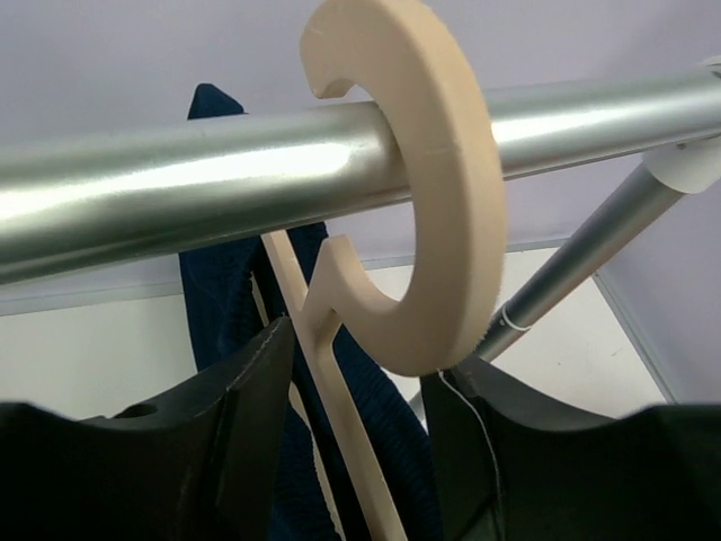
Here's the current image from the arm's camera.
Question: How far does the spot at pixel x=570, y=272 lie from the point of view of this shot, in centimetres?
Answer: 21.5cm

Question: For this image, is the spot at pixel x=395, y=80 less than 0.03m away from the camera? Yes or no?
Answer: no

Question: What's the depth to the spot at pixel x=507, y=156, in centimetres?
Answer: 9.0cm

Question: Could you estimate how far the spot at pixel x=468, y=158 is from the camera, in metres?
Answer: 0.061m

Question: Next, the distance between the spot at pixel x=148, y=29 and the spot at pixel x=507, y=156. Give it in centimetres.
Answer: 35.0cm

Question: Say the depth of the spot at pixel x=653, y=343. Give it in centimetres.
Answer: 79.2cm

